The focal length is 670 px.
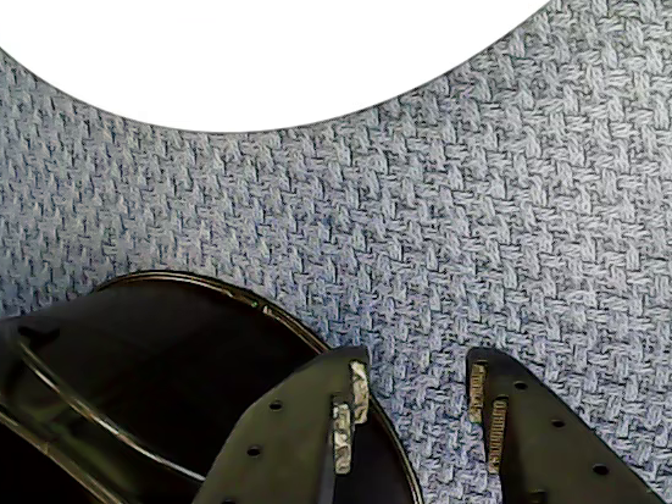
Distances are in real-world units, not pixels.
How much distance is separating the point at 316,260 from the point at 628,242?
8.7 cm

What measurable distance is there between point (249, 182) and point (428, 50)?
0.074 meters

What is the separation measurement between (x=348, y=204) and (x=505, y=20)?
71 millimetres

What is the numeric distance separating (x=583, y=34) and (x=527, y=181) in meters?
0.039

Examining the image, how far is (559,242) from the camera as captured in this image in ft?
0.513

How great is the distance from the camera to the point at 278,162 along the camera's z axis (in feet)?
0.610

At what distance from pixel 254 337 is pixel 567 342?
0.087 m

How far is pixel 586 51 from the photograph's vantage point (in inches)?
5.39

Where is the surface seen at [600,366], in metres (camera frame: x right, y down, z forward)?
(0.069, 0.031, 0.162)

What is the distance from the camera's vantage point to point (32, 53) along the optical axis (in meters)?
0.183

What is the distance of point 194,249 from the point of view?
20.9 cm

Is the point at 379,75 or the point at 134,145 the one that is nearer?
the point at 379,75

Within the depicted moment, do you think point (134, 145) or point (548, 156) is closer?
point (548, 156)

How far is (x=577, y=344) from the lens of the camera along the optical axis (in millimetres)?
163

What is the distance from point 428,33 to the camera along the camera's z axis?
0.138m

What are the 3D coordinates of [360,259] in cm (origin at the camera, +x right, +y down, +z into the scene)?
(0.7, 0.2, 18.5)

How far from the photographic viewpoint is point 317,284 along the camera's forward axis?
0.194 m

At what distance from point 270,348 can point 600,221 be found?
96 millimetres

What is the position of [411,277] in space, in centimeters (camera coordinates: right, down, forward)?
(2.0, 0.7, 18.0)

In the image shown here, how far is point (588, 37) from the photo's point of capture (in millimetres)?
135
